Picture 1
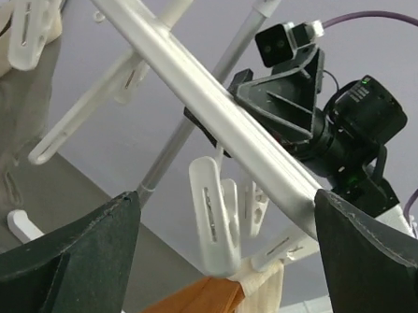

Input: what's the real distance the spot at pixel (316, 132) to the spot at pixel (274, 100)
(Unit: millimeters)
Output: Looks like 87 millimeters.
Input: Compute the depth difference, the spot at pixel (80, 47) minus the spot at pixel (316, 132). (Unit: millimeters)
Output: The gap is 542 millimeters.
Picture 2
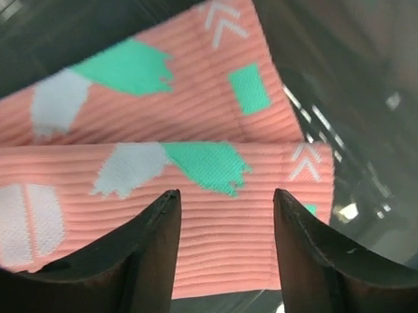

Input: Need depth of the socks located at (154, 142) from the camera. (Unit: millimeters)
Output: The socks located at (154, 142) sits about 165 millimeters away.
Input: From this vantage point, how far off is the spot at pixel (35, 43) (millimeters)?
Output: 166 millimeters.
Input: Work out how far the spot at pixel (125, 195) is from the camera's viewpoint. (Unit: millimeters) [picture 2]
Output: The depth is 166 millimeters.
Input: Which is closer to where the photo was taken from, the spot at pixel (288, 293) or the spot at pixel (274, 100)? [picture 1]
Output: The spot at pixel (274, 100), I think.
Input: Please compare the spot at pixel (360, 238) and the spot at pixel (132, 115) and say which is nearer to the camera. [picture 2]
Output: It's the spot at pixel (132, 115).
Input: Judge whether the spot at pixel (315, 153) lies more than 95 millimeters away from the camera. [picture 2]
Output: yes
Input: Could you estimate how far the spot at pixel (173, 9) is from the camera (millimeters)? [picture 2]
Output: Depth: 172 millimeters.
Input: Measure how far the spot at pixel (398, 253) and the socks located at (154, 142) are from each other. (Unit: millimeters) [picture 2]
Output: About 162 millimeters.
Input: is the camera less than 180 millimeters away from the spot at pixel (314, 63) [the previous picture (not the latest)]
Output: no
